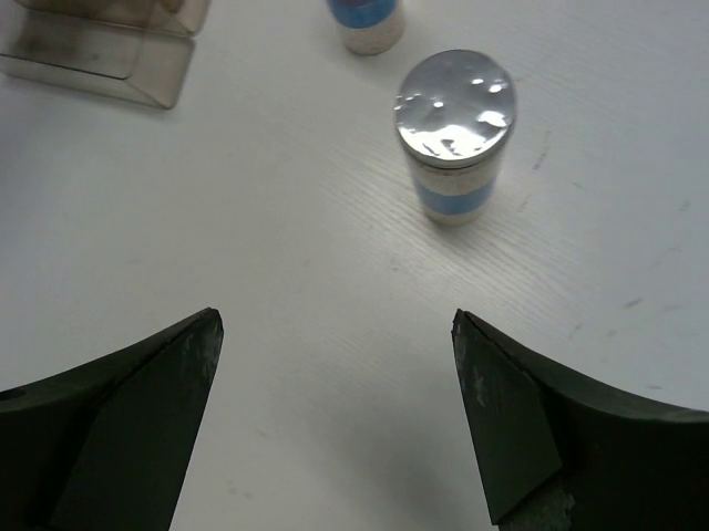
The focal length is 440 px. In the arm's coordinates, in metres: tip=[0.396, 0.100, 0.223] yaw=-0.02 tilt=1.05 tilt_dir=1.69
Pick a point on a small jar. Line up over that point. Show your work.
Small jar: at (456, 102)
Spot straight below the gripper: (405, 329)
Offset right in the picture ≈ 0.044 m
Offset up in the picture ≈ 0.106 m
Picture right, in the arm's axes = (cos(yaw), sin(yaw)) = (cos(-0.02), sin(-0.02)) = (1.000, -0.020)
Picture up, in the arm's axes = (-sin(yaw), cos(yaw)) = (0.020, 1.000)
Move = offset right × picture right + offset up × picture up = 0.044 × (1.000, -0.020) + 0.106 × (0.020, 1.000) = (0.046, 0.105) m
Target = tip + move = (0.396, 0.100) + (0.046, 0.105) = (0.442, 0.205) m
Length of the move = √(0.046² + 0.105²) = 0.115 m
Already lined up (within 0.02 m)? 0.115 ≥ 0.02, so no
